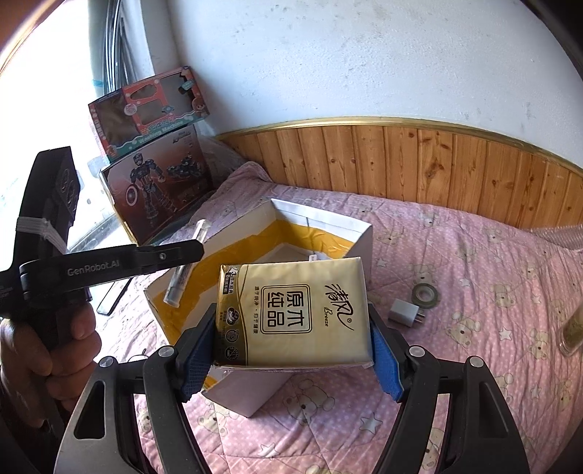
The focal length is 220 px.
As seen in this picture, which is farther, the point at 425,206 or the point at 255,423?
the point at 425,206

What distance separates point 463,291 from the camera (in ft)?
1.006

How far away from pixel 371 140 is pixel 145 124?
0.795 metres

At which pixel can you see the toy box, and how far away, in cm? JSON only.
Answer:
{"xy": [149, 111], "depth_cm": 62.4}

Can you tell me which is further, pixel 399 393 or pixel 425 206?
pixel 425 206

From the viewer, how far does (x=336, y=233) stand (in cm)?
37.7

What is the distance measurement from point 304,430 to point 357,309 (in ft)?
0.757

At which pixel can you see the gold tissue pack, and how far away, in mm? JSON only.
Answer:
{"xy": [292, 310], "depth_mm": 97}

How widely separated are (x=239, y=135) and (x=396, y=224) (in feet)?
2.178

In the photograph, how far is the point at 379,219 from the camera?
526 millimetres

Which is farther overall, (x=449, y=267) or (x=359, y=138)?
(x=359, y=138)

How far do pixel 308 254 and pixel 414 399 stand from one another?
0.415m

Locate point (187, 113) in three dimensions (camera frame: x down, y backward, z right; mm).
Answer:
(-556, -744, -433)

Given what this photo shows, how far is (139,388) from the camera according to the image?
5.8 centimetres

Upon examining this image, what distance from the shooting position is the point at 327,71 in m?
0.463

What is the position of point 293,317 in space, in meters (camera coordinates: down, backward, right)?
(0.031, -0.096, 0.001)

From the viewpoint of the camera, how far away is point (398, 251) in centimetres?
42.6

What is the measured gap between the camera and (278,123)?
2.190 feet

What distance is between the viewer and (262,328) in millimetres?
94
